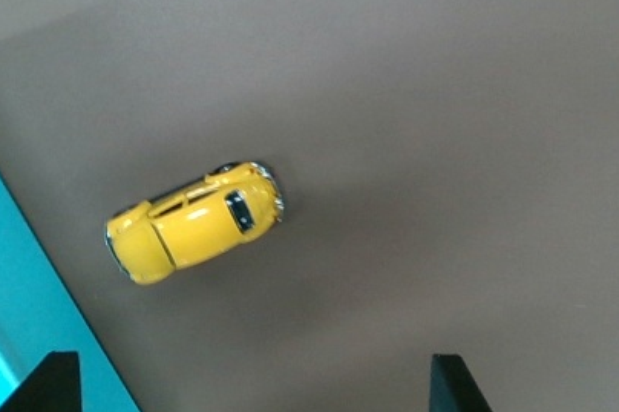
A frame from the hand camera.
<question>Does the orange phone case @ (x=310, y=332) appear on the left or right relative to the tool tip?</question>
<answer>not found</answer>
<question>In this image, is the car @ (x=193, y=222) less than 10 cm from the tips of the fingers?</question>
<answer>no</answer>
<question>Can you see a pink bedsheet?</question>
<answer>no</answer>
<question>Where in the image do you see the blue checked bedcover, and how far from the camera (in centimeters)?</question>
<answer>not in this picture</answer>
